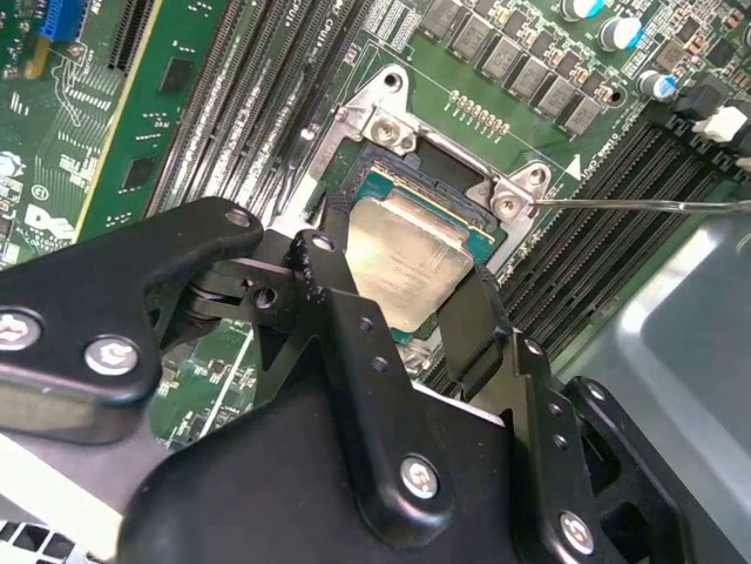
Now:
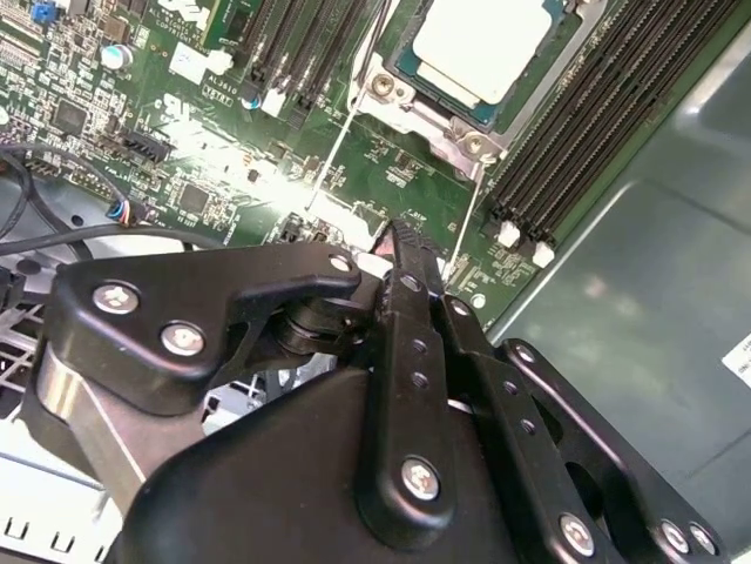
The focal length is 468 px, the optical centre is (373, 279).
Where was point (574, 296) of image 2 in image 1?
hidden
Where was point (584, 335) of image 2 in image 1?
out of view
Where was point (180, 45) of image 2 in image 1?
hidden
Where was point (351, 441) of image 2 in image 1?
on the gripper
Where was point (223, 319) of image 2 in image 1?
on the gripper
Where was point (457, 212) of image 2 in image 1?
hidden
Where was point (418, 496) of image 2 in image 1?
on the gripper
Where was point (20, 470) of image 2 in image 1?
out of view
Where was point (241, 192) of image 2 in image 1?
hidden
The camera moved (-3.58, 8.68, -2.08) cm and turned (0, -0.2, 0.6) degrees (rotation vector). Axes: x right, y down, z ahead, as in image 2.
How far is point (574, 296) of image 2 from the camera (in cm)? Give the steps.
Same point in image 1: hidden, so can't triangulate
Depth ~ 20.8 cm
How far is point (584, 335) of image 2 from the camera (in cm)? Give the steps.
Same point in image 1: out of view, so can't triangulate
Depth ~ 19.1 cm
